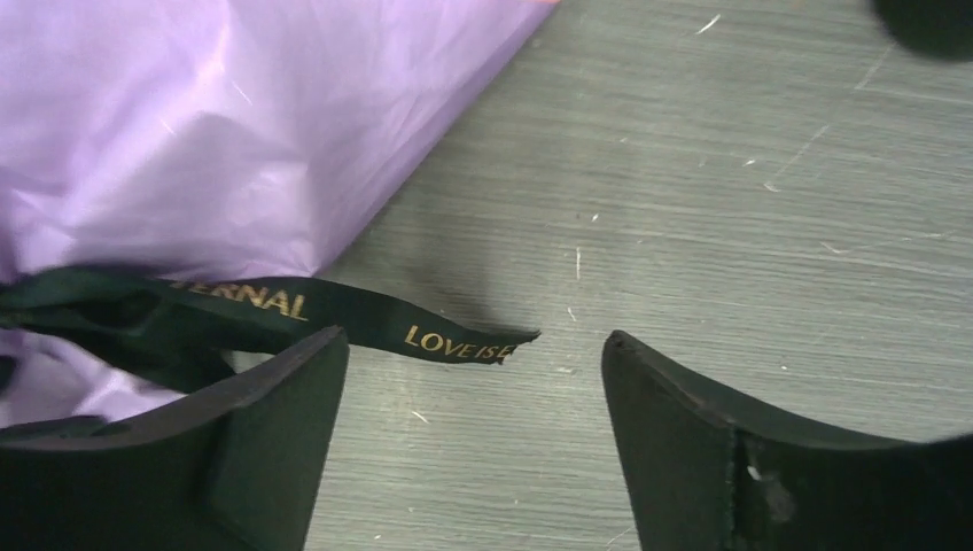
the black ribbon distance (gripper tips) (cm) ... 11.9
